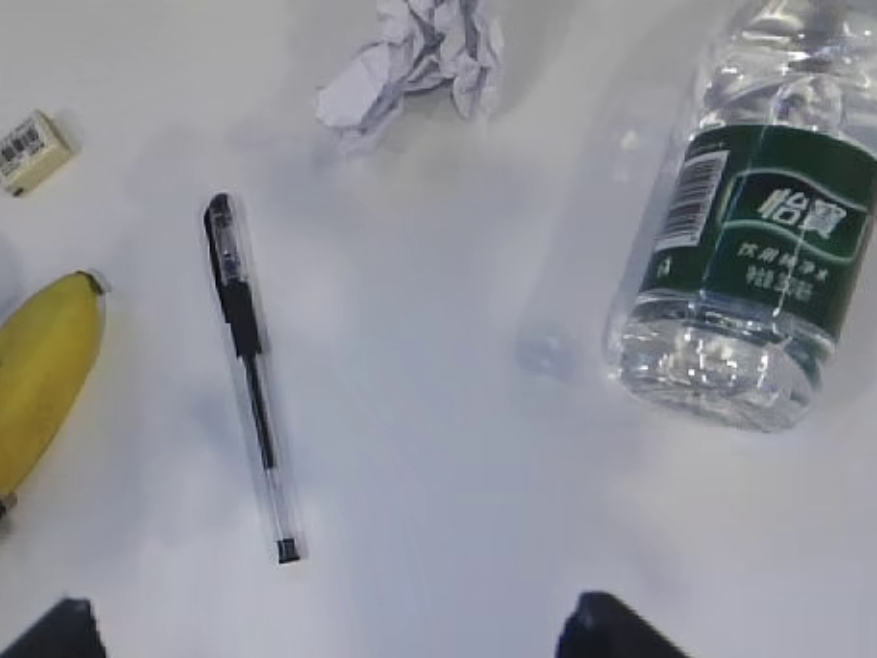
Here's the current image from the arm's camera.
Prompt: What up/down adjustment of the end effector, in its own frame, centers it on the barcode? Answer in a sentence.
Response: It's 13 mm up.

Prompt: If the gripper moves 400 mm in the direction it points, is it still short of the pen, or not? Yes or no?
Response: no

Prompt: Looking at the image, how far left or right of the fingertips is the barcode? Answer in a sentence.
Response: That's 122 mm to the left.

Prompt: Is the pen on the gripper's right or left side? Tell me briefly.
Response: My answer: left.

